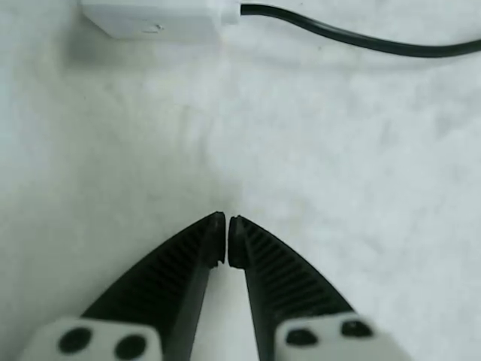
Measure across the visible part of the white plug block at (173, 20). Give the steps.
Actual size ≈ 5.7 cm
Endpoints: (92, 20), (237, 20)
Size in the image = 237 - 92 = 145 px
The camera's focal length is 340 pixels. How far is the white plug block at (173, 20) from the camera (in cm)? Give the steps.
Depth = focal length · actual size / size in the image = 340 · 5.7 / 145 = 13.4 cm
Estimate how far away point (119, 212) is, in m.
0.132
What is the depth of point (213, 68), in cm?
13.8
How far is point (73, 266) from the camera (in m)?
0.129
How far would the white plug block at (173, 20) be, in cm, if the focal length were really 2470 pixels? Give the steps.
Depth = focal length · actual size / size in the image = 2470 · 5.7 / 145 = 97.1 cm
